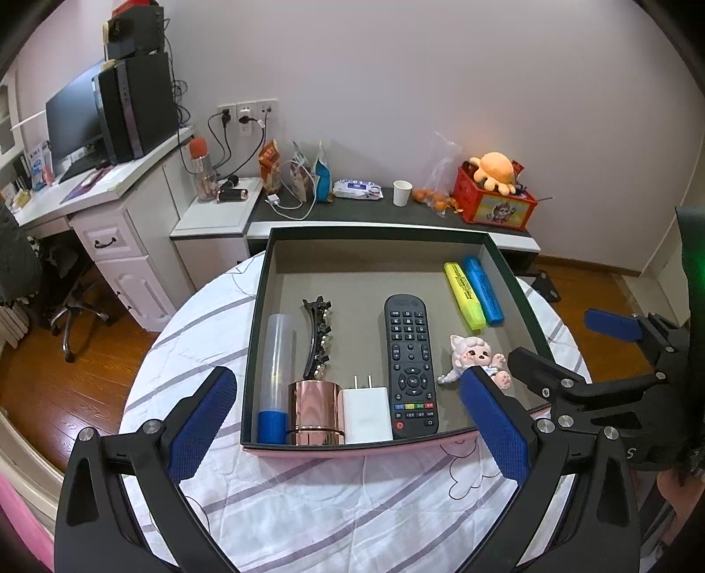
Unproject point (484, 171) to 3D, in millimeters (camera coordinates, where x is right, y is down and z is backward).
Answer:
(545, -464, -890)

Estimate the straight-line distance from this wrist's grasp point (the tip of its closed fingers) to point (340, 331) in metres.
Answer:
0.148

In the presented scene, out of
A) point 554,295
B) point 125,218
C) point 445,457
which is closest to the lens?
point 445,457

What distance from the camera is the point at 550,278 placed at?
138.9 centimetres

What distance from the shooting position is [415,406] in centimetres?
21.5

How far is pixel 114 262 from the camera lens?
67.6 centimetres

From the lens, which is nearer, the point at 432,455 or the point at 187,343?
the point at 432,455

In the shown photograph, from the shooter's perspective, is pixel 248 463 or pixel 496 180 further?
pixel 496 180

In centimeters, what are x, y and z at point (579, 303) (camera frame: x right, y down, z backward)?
(150.0, 8.8, -126.1)

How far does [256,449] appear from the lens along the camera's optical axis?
0.159 m

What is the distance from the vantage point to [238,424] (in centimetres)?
20.9

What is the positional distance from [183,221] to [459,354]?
3.282 feet

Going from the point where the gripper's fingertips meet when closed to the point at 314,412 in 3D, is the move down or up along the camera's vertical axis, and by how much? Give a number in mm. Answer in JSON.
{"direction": "down", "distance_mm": 55}

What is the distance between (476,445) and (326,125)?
1070 mm

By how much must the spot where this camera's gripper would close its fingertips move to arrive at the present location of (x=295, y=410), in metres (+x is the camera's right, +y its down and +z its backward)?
(-0.037, 0.054, -0.055)

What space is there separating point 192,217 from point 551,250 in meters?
1.958

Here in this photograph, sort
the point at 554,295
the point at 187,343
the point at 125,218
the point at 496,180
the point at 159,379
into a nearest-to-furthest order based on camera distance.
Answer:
1. the point at 159,379
2. the point at 187,343
3. the point at 125,218
4. the point at 496,180
5. the point at 554,295

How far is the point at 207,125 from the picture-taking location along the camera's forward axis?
0.856 m

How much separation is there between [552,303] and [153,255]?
192.4 centimetres

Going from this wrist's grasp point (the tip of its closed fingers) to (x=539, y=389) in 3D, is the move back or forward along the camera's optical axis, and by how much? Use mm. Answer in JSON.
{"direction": "back", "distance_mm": 27}

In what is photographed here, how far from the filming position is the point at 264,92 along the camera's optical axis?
0.790m

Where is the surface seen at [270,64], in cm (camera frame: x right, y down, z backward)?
(-27.4, -81.9, -70.2)

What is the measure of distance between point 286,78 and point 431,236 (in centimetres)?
89.1

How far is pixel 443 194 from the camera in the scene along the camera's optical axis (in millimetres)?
1040

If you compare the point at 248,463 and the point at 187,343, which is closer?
the point at 248,463

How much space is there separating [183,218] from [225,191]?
0.190 metres

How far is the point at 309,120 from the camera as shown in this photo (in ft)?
2.928
